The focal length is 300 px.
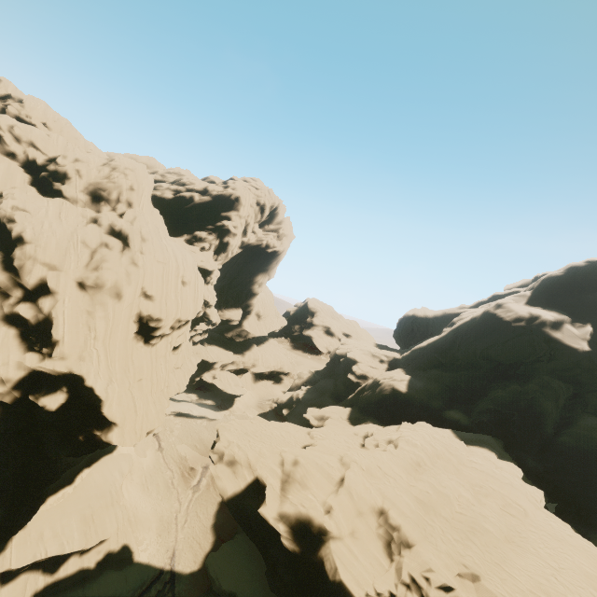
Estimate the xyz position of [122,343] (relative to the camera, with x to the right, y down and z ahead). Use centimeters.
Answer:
(-1898, 488, 3222)

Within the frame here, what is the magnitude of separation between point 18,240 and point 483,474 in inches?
2046

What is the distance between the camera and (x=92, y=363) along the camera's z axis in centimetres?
2670

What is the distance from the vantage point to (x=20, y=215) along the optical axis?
31250mm

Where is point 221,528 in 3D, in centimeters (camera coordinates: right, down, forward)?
(-1035, 3093, 4016)

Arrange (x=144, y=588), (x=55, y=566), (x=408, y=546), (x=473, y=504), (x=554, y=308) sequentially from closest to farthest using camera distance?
(x=408, y=546) < (x=473, y=504) < (x=55, y=566) < (x=144, y=588) < (x=554, y=308)

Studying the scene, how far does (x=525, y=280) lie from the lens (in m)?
68.9

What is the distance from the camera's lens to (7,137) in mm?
37906

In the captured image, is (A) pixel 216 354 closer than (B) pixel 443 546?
No

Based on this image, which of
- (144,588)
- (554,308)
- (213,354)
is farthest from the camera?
(213,354)

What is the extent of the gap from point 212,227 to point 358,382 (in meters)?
39.5

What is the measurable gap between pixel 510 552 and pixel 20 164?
64.8 metres

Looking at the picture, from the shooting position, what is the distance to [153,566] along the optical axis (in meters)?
34.4

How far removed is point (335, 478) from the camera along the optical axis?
25734mm

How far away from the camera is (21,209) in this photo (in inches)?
1267

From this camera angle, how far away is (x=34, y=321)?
90.1 ft

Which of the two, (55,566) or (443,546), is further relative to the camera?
(55,566)

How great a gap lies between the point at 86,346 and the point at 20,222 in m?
15.6

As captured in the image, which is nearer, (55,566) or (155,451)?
(55,566)

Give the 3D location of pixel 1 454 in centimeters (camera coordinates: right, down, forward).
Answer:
(-2437, 1282, 2448)

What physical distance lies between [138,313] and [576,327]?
58482 mm

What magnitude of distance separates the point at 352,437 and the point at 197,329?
115ft

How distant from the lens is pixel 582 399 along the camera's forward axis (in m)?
40.1
